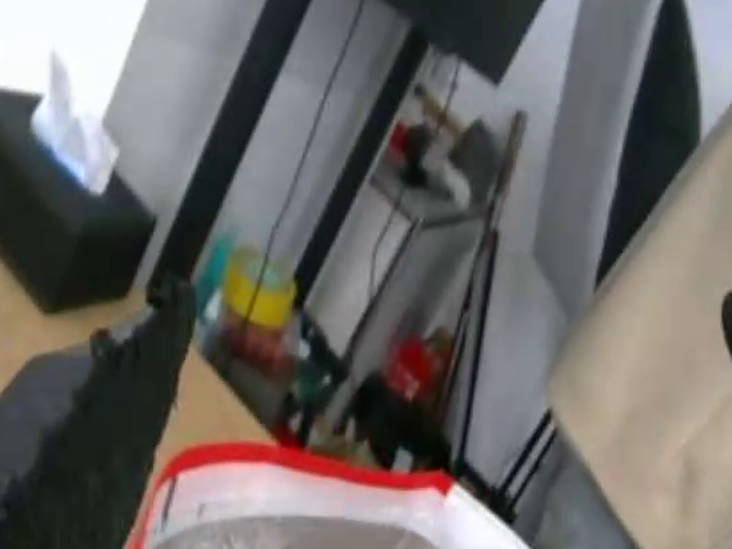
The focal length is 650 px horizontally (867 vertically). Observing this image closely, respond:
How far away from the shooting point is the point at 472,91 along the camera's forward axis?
270.1 centimetres

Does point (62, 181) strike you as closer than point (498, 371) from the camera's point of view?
Yes

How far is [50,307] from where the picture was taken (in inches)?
28.60

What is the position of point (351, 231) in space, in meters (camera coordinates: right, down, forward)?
(-0.037, -0.085, 1.743)

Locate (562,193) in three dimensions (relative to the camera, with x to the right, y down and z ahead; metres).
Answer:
(0.537, -0.165, 1.747)

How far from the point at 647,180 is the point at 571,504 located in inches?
32.36

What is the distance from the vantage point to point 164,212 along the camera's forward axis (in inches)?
41.72

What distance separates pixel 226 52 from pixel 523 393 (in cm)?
209.7

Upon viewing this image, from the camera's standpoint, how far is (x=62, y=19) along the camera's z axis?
2.927 ft

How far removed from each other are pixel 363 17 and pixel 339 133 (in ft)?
0.658

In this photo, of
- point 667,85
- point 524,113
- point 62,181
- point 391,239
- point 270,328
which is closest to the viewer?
point 62,181

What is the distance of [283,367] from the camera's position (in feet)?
3.610

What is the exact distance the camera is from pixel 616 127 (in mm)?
1436

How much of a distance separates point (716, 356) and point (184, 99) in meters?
0.798

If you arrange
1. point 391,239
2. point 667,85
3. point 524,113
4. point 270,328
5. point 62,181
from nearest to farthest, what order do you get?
point 62,181
point 270,328
point 667,85
point 391,239
point 524,113

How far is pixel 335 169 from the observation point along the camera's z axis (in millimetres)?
1450

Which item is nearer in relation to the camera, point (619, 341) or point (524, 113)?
point (619, 341)

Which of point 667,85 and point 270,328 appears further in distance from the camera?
point 667,85

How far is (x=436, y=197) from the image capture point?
2058 millimetres

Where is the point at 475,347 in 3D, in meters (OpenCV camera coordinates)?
(0.443, 0.222, 2.592)

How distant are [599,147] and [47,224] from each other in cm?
121.2

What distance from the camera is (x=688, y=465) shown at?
33.28 inches

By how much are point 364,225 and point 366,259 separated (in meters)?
0.087
